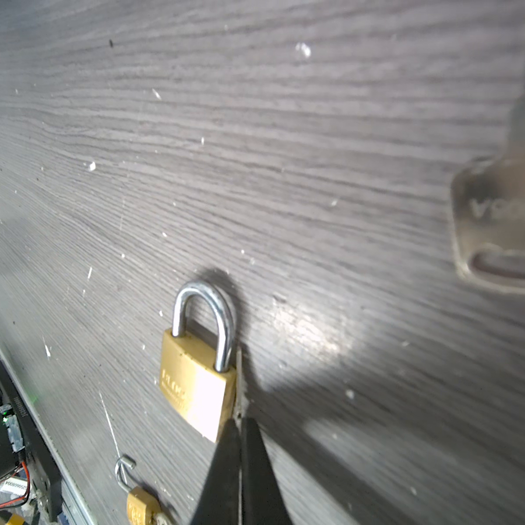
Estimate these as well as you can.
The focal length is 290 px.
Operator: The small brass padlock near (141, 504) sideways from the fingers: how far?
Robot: Maybe 52 millimetres to the left.
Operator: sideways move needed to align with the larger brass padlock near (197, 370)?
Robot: 15 millimetres to the left, approximately.
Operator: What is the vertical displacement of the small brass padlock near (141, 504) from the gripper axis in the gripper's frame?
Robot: Approximately 90 millimetres down.
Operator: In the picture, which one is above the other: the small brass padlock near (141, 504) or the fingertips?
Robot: In the picture, the fingertips are above the small brass padlock near (141, 504).
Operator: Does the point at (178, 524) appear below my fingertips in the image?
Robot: Yes.
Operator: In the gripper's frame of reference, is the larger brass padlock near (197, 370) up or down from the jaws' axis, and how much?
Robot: Go 10 millimetres up.
